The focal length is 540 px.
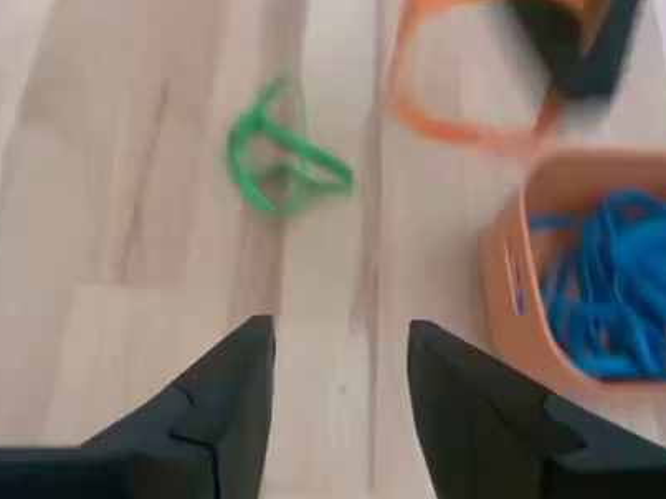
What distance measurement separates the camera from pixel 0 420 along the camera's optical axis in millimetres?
209

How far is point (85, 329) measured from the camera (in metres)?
0.23

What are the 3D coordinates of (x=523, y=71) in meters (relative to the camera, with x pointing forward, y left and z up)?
(0.329, -0.114, 0.107)

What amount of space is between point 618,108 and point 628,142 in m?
0.02

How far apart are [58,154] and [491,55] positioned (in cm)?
25.2

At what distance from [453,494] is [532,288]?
143 mm

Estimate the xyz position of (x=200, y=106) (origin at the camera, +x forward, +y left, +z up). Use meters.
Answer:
(0.278, 0.070, 0.075)

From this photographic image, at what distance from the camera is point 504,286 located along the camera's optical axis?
0.24 metres

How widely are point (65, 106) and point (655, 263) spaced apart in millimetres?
294

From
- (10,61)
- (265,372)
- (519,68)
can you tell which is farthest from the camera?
(519,68)

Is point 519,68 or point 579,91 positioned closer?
point 579,91

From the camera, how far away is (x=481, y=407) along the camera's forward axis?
0.245 feet

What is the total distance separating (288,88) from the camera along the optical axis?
29.2 centimetres

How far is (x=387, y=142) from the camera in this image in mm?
293

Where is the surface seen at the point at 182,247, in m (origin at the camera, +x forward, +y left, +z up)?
(0.250, 0.071, 0.001)

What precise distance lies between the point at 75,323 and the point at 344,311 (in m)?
0.12

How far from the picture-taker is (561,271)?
27.8 cm

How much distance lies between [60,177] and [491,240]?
20.7 cm

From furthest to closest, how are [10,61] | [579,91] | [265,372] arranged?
[10,61]
[579,91]
[265,372]

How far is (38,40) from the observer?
10.72 inches

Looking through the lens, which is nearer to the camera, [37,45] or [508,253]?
[508,253]

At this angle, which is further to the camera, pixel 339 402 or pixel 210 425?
pixel 339 402

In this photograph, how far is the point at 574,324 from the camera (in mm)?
264
